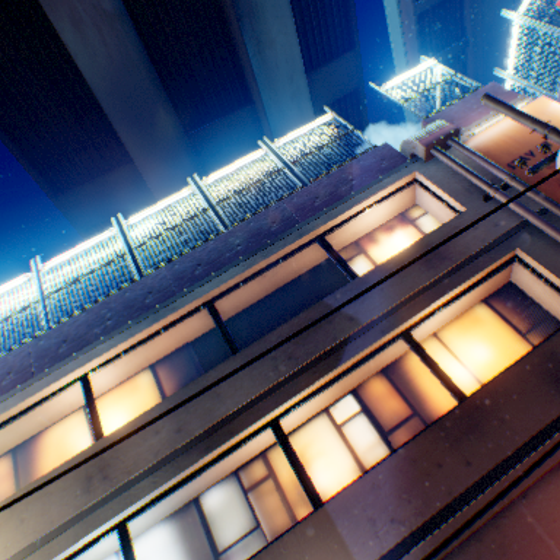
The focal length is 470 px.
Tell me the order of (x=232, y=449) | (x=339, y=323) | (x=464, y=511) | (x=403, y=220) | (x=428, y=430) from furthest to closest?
1. (x=403, y=220)
2. (x=339, y=323)
3. (x=232, y=449)
4. (x=428, y=430)
5. (x=464, y=511)

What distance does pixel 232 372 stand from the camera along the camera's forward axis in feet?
13.8

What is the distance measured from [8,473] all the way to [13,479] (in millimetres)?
213

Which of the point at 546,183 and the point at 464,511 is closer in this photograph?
the point at 464,511

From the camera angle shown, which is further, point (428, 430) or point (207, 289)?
point (207, 289)

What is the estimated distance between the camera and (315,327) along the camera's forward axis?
8.96 m

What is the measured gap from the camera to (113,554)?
865 cm

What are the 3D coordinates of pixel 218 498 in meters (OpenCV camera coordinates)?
(-1.06, 3.74, 8.73)

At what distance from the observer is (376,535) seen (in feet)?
22.6

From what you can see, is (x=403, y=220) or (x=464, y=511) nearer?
(x=464, y=511)

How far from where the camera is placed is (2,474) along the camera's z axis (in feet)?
32.8

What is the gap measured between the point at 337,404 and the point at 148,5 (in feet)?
58.7

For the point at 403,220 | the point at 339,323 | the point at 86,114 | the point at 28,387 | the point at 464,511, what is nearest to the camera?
the point at 464,511

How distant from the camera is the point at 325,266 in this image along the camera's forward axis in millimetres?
11061

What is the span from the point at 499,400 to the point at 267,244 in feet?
18.0

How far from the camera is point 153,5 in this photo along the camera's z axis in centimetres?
1853

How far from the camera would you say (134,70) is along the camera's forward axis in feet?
60.6

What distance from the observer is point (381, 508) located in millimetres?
7047

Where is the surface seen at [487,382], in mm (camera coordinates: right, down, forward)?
(3362, 1617, 7627)

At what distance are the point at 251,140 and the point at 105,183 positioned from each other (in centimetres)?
781

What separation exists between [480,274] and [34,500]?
874 centimetres

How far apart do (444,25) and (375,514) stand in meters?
26.5

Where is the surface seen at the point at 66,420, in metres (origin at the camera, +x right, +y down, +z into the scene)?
(-4.41, 2.84, 10.33)
